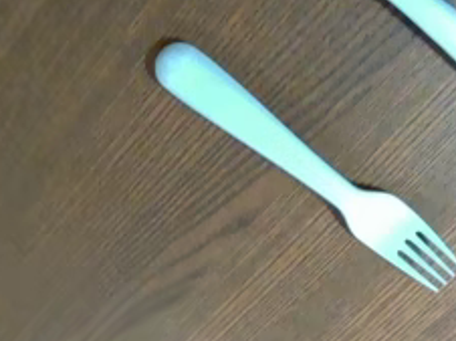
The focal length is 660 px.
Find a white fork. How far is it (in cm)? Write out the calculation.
Location: (382, 218)
Edges: (157, 55), (454, 275)
Apparent span = sqrt((454 - 157)^2 + (275 - 55)^2) = 370 px
Real span: about 16.9 cm
Distance = focal length * real span / apparent span = 660 * 16.9 / 370 = 30.1 cm
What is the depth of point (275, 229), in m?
0.305
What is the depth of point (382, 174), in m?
0.293
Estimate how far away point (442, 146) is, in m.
0.287
